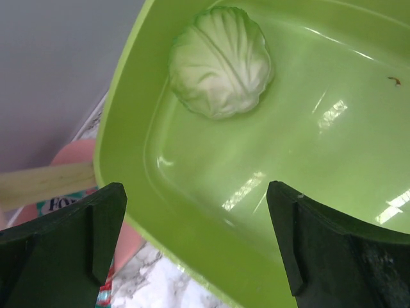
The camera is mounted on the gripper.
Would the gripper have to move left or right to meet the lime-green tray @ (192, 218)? It's left for the lime-green tray @ (192, 218).
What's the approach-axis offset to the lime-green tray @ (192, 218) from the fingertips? Roughly 5.4 cm.
